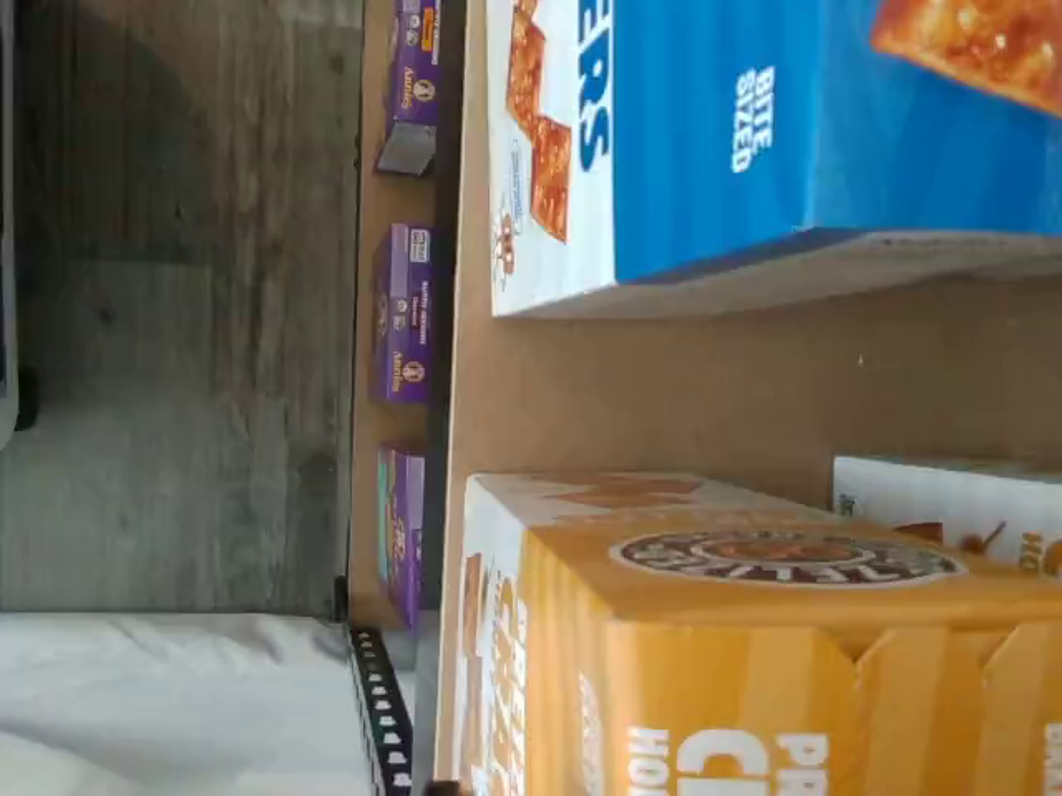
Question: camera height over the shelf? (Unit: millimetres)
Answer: It's 322mm up.

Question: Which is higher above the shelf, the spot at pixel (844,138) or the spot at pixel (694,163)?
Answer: The spot at pixel (844,138) is higher.

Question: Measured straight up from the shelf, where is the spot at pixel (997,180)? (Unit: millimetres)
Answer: It's 216mm up.

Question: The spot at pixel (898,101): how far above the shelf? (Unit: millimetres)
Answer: Its height is 214mm.

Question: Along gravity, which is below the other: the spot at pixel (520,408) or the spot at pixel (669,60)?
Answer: The spot at pixel (520,408) is lower.

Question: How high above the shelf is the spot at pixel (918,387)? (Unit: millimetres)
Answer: Its height is 0mm.

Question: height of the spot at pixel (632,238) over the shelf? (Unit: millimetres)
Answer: It's 144mm up.

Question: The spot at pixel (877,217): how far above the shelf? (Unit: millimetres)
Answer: Its height is 213mm.

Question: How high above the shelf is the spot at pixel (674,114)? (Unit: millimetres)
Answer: It's 165mm up.

